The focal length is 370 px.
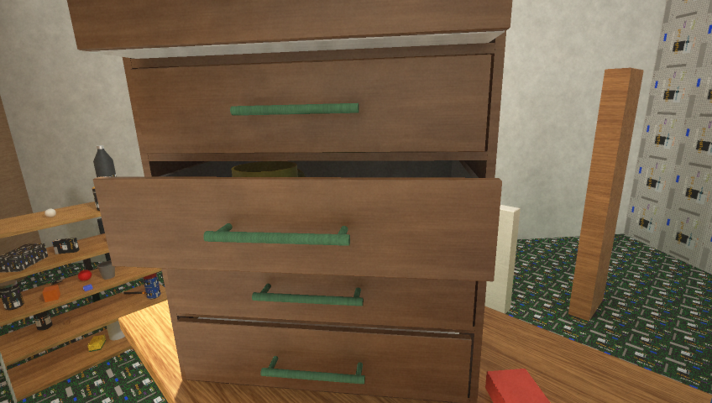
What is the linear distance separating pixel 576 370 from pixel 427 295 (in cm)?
32.9

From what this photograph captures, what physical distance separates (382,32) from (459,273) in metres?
0.252

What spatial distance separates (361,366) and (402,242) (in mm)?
250

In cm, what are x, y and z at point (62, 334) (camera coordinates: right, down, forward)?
(-146.4, 66.4, 183.4)

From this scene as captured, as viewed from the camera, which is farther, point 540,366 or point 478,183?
point 540,366

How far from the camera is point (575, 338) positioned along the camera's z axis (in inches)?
79.83

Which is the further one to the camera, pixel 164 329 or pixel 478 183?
pixel 164 329

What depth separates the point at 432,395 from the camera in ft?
1.769

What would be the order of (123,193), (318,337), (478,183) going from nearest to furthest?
(478,183) → (123,193) → (318,337)

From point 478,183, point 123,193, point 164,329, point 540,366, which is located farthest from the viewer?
point 164,329

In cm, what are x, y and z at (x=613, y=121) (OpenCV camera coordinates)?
(131.9, -41.1, 188.5)

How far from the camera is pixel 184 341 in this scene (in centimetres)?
57.4

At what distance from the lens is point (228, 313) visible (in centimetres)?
54.8

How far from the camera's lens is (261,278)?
524 mm

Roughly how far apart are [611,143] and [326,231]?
81.27 inches

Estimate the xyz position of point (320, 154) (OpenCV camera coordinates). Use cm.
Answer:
(-4.6, -6.1, 47.5)

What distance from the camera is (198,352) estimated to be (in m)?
0.576

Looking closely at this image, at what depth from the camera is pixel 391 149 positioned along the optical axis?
0.449 meters

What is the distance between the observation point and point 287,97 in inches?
17.68

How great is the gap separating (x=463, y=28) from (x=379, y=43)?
0.305ft

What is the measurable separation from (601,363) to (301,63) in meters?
0.677

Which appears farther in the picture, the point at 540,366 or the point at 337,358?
the point at 540,366

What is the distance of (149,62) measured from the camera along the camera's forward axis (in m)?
0.472
